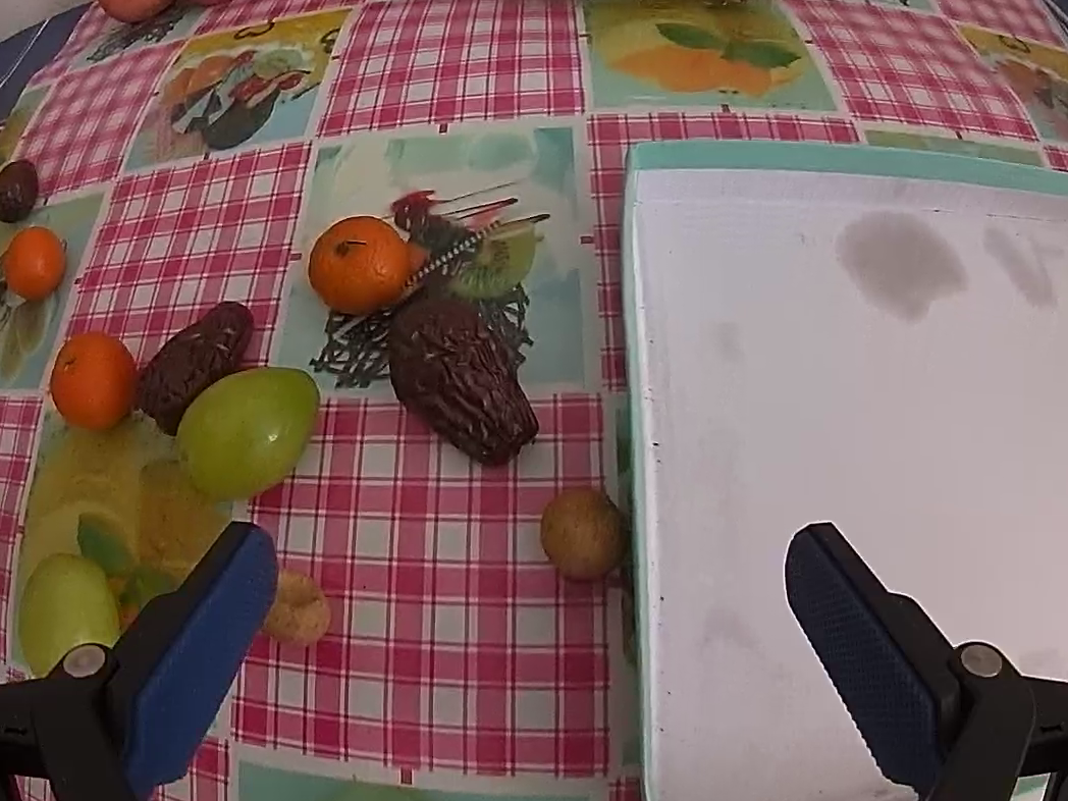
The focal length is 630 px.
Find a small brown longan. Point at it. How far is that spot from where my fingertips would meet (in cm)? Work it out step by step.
Where the fingertips would meet: at (532, 524), depth ≈ 12.9 cm
Small brown longan: at (584, 534), depth ≈ 16.2 cm
Ahead = object depth - fingertip depth = 16.2 - 12.9 = 3.3 cm
Right of the fingertips ≈ 1.4 cm
Down from the fingertips ≈ 1.2 cm
Straight-line distance = sqrt(ahead^2 + right^2 + down^2) = sqrt(3.3^2 + 1.4^2 + 1.2^2) = 3.8 cm
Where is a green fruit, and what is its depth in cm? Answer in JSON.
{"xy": [248, 429], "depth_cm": 17.5}
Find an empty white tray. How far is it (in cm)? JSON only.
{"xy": [939, 427], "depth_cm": 18.4}
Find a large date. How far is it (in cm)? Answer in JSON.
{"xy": [465, 381], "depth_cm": 18.0}
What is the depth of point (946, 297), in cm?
20.4
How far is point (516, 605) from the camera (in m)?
0.178
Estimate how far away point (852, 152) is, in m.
0.206
